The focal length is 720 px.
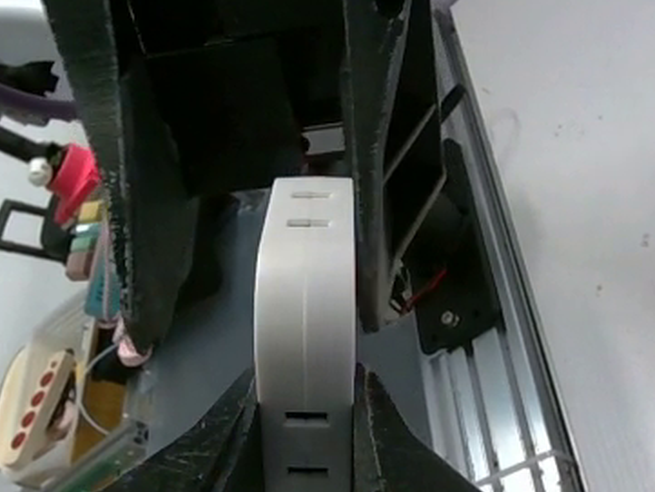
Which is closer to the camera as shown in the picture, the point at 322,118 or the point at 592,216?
the point at 322,118

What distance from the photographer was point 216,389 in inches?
30.15

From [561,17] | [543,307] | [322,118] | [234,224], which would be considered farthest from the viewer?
[234,224]

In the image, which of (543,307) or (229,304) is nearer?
(543,307)

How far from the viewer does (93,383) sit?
0.991 metres

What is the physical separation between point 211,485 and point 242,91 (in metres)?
0.153

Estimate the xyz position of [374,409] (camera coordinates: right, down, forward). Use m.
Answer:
(0.008, 0.026, 0.112)

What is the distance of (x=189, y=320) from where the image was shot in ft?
2.913

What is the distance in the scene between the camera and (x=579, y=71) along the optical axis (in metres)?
0.564

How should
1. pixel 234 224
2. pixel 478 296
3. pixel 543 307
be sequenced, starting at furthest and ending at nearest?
pixel 234 224 > pixel 478 296 > pixel 543 307

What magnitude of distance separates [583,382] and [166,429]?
52.8cm

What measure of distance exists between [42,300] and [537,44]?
140.8 centimetres

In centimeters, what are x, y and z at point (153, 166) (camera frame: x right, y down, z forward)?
(-4.9, -2.2, 20.3)

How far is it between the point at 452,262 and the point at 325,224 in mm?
438

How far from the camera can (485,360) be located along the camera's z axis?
501mm

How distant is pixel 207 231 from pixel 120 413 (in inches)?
10.95

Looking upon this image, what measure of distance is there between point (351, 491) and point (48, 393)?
140.8cm

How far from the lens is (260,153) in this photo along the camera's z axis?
23.0 centimetres

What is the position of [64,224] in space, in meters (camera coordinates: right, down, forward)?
(-0.551, -0.044, 1.506)

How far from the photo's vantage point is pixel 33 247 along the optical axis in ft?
6.124

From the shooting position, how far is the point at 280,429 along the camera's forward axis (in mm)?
105

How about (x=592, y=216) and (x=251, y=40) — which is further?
(x=592, y=216)

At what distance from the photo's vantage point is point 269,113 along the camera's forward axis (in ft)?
0.733
